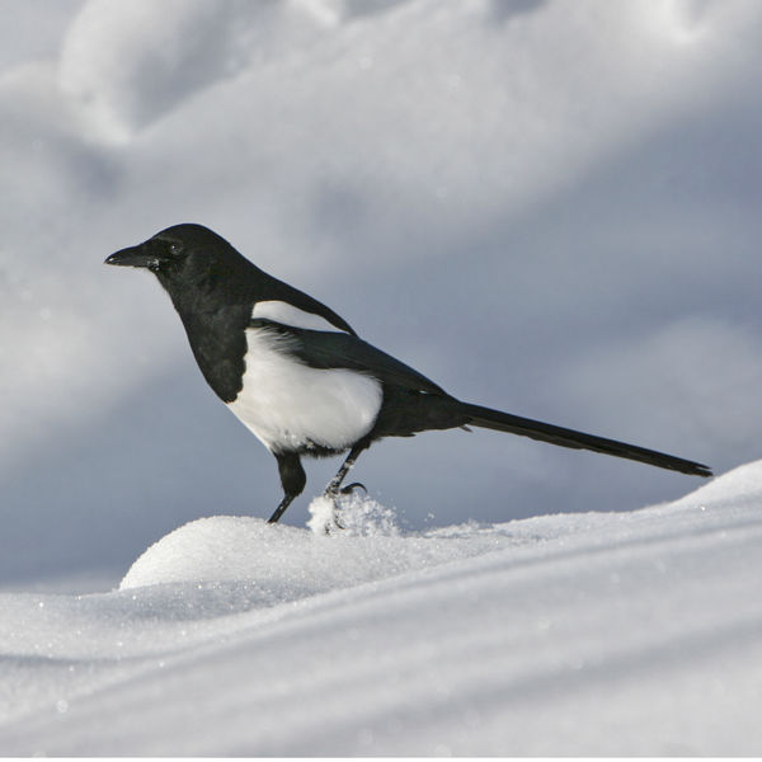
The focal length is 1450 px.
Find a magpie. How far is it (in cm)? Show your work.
Position in the image: (314, 366)
Edges: (106, 259), (710, 473)
Size in pixels = sqrt((710 - 106)**2 + (473 - 259)**2) = 641 px
Real size ~ 45.5 cm
Depth = focal length * real size / size in pixels = 1450 * 45.5 / 641 = 102.9 cm
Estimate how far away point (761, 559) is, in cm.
65.4
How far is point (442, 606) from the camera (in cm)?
64.3
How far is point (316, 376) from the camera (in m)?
1.02
